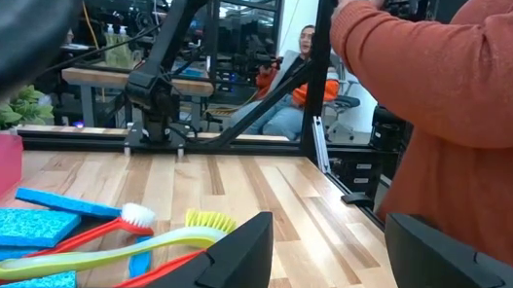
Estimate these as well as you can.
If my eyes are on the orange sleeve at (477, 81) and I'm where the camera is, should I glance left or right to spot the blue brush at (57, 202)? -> left
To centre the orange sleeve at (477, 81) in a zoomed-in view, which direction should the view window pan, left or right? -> right
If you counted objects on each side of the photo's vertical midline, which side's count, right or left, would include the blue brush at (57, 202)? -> left
